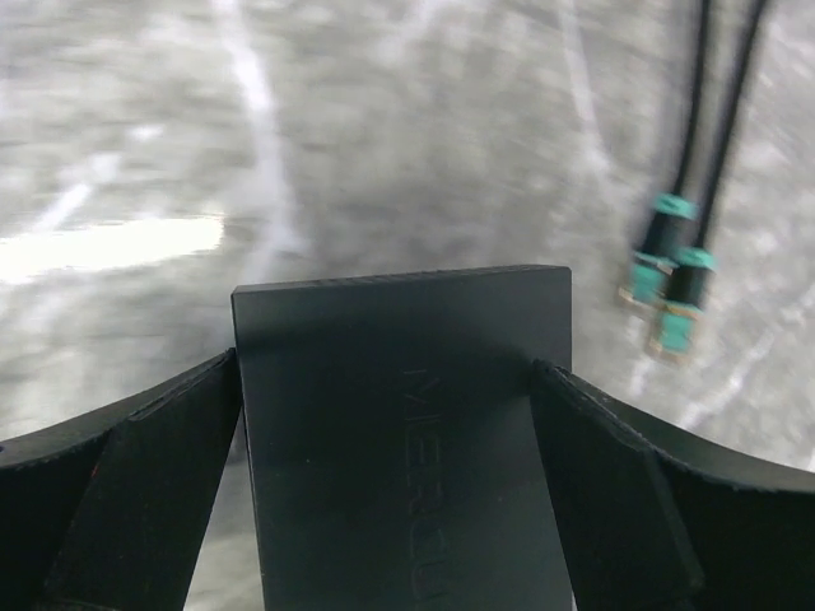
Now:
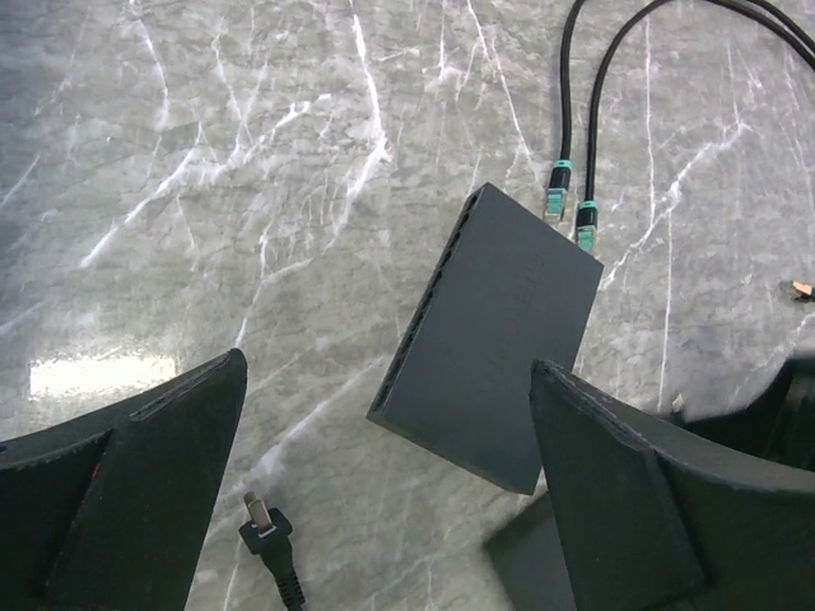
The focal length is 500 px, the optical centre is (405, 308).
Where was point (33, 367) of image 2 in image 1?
out of view
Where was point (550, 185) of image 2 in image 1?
[643, 244]
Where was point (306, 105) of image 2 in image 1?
[105, 162]
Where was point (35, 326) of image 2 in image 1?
out of view
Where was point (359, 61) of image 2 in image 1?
[221, 21]
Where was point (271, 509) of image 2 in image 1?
out of view
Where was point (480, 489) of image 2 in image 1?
out of view
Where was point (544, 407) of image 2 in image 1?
on the gripper
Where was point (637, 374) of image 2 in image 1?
hidden
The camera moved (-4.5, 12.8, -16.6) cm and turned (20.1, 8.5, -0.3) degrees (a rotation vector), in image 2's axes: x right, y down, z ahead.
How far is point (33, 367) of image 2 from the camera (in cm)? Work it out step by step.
In image 1: out of view, so can't triangulate
Depth ≈ 21.8 cm
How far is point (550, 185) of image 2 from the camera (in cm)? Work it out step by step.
In image 1: (643, 244)
Lens distortion: small
With the camera's turn undone = (643, 244) rotated by (-20.1, -8.5, 0.3) degrees = (560, 422)
Disparity in y = 422 - 185 = 237 px
Pixels from centre = 422 - 308 = 114 px
Depth = (focal length × move down - pixels from centre × move ahead) / disparity = (500 × 12.8 - 114 × (-16.6)) / 237 = (6400 - (-1892.4)) / 237 = 8292.4 / 237 = 35.0 cm
